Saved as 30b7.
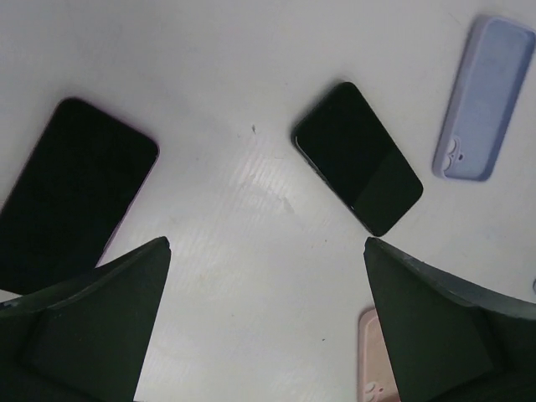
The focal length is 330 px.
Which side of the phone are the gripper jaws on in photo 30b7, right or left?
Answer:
right
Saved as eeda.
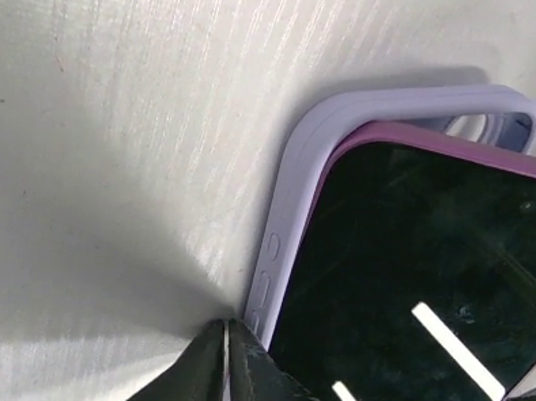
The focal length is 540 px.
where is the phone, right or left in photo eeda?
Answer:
right
